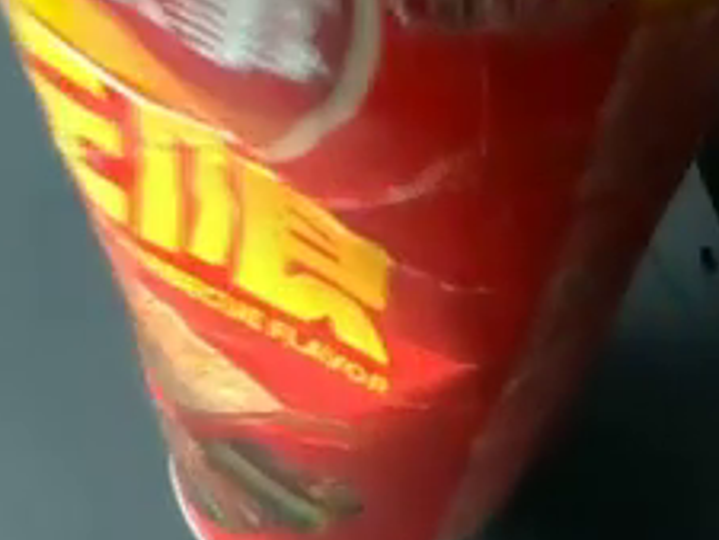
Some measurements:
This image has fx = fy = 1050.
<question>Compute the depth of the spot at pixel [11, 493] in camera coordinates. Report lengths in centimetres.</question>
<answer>23.0 centimetres</answer>
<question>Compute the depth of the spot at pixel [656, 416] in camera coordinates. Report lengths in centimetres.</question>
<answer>24.5 centimetres</answer>
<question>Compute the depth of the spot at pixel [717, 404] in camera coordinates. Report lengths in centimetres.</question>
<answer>24.6 centimetres</answer>
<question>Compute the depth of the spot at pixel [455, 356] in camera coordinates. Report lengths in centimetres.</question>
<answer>10.1 centimetres</answer>
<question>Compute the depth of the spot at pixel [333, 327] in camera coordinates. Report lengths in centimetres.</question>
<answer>9.8 centimetres</answer>
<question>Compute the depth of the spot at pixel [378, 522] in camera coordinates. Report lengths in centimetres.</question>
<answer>14.8 centimetres</answer>
